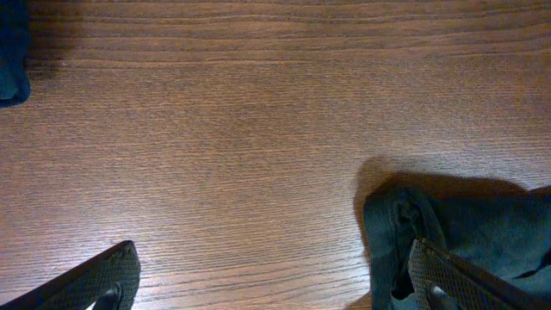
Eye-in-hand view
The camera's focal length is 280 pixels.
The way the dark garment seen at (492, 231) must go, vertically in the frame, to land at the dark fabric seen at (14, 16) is up.
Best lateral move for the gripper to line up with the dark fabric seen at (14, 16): left.
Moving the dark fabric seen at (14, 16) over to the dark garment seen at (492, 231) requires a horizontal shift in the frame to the right.
